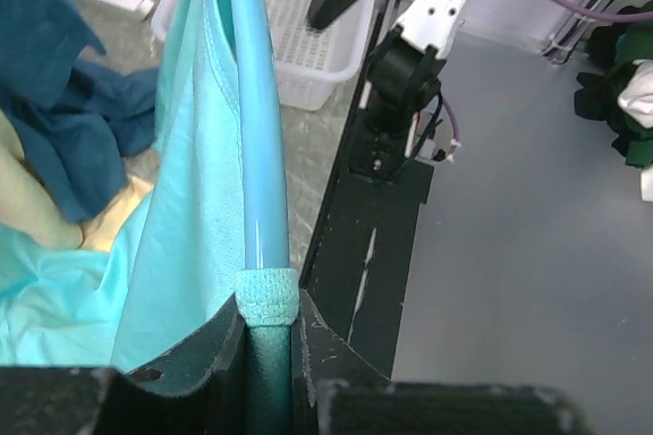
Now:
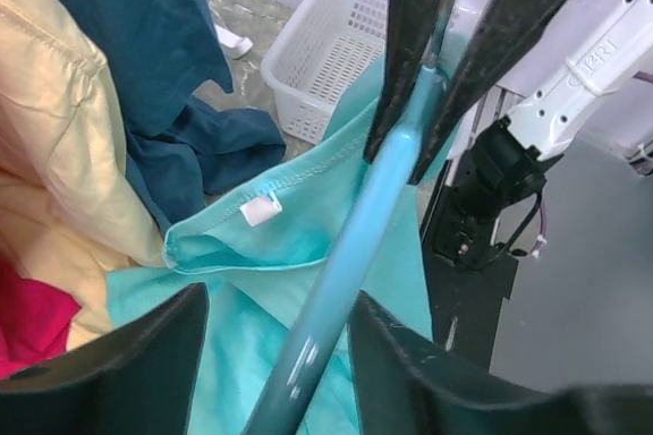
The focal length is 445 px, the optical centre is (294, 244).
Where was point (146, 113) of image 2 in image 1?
[33, 89]
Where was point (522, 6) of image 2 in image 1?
moved
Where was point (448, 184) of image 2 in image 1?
[361, 106]
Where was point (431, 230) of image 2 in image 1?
[347, 153]
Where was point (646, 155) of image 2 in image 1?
[557, 44]
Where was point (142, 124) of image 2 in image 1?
[32, 99]
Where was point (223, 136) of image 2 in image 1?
[128, 98]
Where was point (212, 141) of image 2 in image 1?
[119, 105]
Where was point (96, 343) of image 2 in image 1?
on the gripper
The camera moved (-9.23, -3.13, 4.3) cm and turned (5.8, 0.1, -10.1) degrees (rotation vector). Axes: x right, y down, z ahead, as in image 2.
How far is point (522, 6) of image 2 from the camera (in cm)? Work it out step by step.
Same point in image 1: it moved, so can't triangulate
Depth ≈ 11.6 cm
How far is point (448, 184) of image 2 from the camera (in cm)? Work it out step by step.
Same point in image 1: (361, 106)
Lens distortion: small
Without the rotation = (361, 106) rotated by (-5.8, -0.1, 10.1) degrees = (377, 167)
Shift in x = 377 − 448 = -71 px
Pixels from centre = 377 − 294 = 83 px
Depth = (focal length × move right − pixels from centre × move ahead) ÷ shift = (445 × (-9.23) − 83 × 4.3) ÷ (-71) = (-4107.35 − 356.9) ÷ (-71) = -4464.25 ÷ (-71) = 62.9 cm
